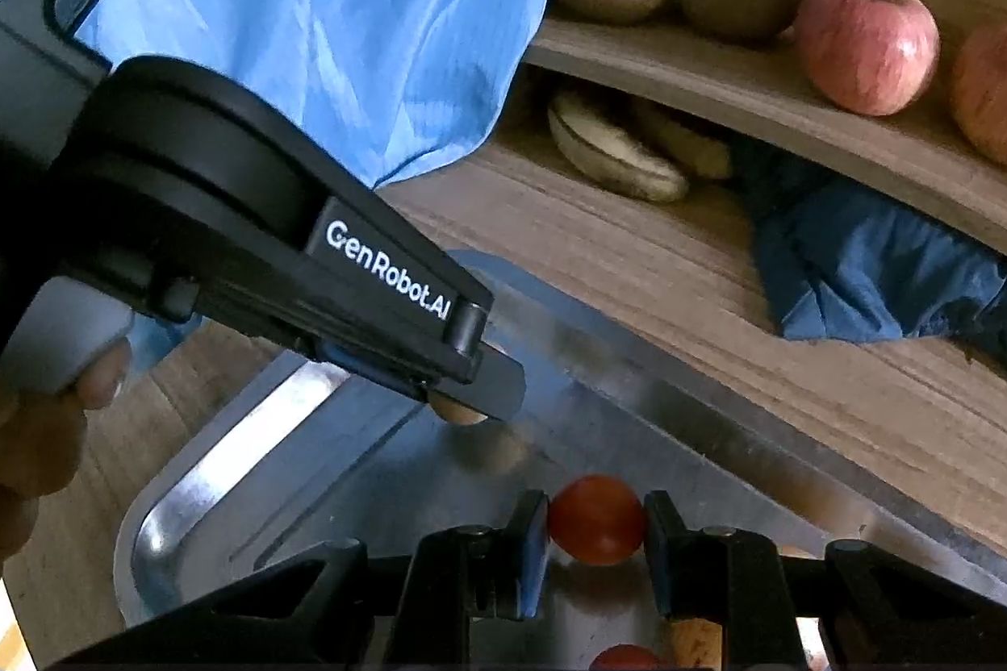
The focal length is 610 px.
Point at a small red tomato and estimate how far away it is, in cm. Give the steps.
Location: (595, 517)
Opposite edges: (564, 487), (632, 554)
Span in the image = sqrt((632 - 564)^2 + (554 - 487)^2) = 95 px
Actual span: about 2.1 cm
Distance from the camera = focal length * actual span / span in the image = 610 * 2.1 / 95 = 13.5 cm
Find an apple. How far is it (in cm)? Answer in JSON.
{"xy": [864, 36], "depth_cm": 18.7}
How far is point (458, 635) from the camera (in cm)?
6.5
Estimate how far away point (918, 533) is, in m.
0.164
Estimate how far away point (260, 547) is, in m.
0.171
